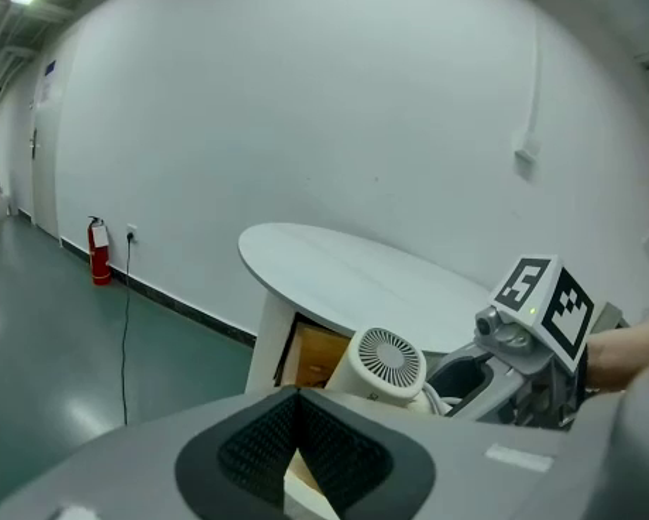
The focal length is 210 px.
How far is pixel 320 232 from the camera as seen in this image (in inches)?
26.47

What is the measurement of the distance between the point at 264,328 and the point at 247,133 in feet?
2.615

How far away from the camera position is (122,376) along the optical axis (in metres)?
0.667

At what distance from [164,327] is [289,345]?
3.631 ft

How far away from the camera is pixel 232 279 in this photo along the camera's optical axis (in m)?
1.013

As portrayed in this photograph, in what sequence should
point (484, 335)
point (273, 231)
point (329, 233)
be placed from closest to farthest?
point (484, 335) → point (273, 231) → point (329, 233)

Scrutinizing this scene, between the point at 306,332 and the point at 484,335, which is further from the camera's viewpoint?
the point at 306,332

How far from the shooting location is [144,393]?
0.663 meters

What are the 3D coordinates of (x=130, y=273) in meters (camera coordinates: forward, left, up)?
(1.128, 1.340, -0.059)

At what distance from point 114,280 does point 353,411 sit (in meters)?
1.935

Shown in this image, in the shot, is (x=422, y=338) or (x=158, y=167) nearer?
(x=422, y=338)

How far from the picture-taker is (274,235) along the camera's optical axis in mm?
488

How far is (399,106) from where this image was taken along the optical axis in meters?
0.721

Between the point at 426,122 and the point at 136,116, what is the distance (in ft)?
4.769

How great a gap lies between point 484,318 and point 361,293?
18.4cm

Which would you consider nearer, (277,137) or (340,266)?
(340,266)

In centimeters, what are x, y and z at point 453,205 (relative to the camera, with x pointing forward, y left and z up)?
(78.9, -50.8, 22.0)

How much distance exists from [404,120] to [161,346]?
5.183 ft

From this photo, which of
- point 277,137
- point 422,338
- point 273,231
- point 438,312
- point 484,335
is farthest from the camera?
point 277,137

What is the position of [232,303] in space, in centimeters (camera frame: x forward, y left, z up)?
(105.8, 49.5, -22.7)

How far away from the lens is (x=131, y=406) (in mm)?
582

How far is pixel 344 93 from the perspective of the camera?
28.79 inches

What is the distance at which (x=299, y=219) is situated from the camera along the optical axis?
88.6 centimetres
